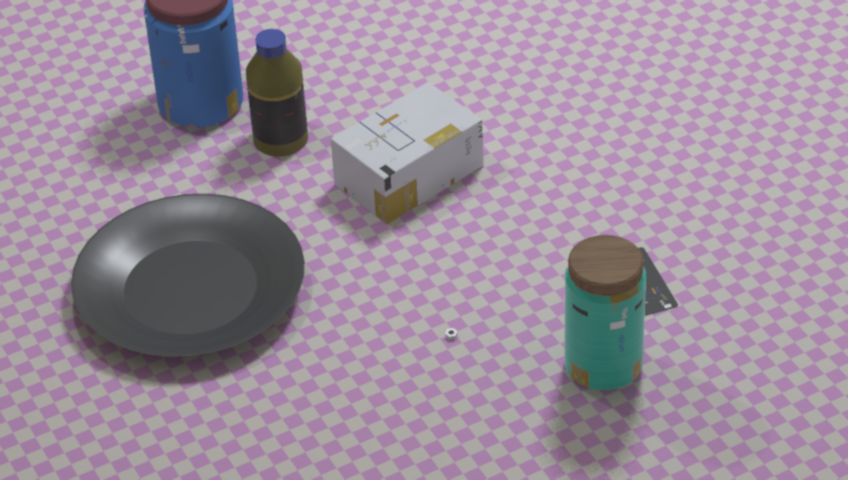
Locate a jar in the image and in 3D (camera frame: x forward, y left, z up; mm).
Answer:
(604,312), at (2069, -156, -63)

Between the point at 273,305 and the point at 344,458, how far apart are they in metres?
0.191

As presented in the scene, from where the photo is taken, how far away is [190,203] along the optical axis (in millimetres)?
2316

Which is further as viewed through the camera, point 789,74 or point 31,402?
point 789,74

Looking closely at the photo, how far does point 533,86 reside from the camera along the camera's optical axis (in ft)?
8.060

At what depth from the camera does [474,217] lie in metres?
2.316

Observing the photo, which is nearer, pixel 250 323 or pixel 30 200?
pixel 250 323

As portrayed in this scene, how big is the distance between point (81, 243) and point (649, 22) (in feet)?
2.139

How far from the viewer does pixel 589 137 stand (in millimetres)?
2396

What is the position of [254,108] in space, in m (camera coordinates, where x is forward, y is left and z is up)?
(2.360, 0.167, 0.130)

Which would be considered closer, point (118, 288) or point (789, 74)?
point (118, 288)

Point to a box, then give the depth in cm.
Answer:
(407,152), 229.7 cm

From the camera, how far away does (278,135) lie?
2.372 m

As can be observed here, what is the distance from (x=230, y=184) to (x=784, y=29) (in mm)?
611

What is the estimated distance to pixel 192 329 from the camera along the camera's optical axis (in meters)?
2.213

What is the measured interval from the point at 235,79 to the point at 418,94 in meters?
0.193

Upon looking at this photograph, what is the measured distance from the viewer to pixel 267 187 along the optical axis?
235.9 cm

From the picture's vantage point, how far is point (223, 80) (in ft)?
7.855

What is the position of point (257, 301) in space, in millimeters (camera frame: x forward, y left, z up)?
(2233, 155, -57)
